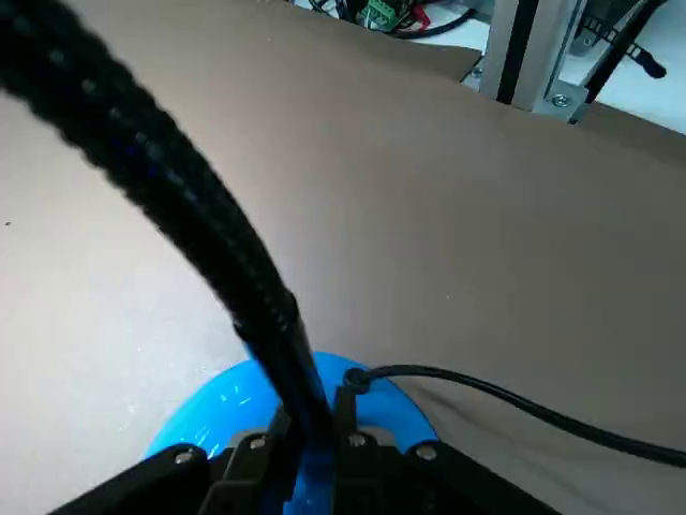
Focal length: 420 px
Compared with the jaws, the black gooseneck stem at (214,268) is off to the left.
